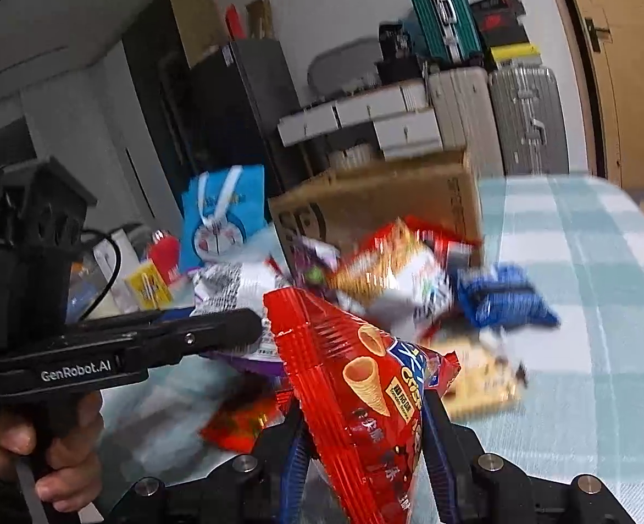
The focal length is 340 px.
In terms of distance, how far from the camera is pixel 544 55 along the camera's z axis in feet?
5.29

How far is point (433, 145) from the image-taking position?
1.94 m

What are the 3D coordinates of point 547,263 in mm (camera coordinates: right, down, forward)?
(240, -7, 306)

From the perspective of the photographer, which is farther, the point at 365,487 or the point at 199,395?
the point at 199,395

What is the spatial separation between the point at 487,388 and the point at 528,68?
1978 mm

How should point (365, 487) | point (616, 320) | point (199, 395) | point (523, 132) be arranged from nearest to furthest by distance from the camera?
point (365, 487) → point (616, 320) → point (199, 395) → point (523, 132)

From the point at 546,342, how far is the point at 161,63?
353.8 cm

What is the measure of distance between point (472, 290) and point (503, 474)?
20.0cm

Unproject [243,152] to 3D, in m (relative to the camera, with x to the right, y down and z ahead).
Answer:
(-0.642, -0.891, 2.571)

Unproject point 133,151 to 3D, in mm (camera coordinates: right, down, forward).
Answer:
(-2099, -1291, 3198)

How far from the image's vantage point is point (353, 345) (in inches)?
3.80

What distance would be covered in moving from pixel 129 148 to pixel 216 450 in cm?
390.4

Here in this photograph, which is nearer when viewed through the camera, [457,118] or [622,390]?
[622,390]

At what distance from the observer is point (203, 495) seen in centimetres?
6.0

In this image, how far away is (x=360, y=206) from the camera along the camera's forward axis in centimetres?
32.9

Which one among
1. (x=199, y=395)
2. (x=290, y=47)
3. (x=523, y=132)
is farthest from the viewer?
(x=290, y=47)

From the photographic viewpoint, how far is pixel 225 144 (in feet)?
8.66

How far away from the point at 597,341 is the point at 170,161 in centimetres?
356.1

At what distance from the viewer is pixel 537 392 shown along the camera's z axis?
0.18 metres

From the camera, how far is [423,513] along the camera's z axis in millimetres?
137

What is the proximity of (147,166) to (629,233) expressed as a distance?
151.41 inches

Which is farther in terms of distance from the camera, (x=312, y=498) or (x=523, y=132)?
(x=523, y=132)

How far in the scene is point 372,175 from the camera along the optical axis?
18.96 inches
